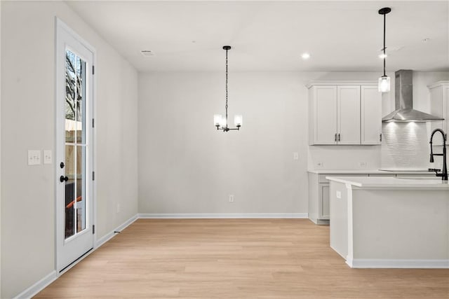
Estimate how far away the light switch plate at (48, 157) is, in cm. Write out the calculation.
Opposite edges: (48, 149), (48, 164)
Actual span ~ 12.5 cm
Span in the image = 164 - 149 = 15 px
Focal length ~ 330 px
Depth = focal length * actual span / span in the image = 330 * 12.5 / 15 = 275.0 cm
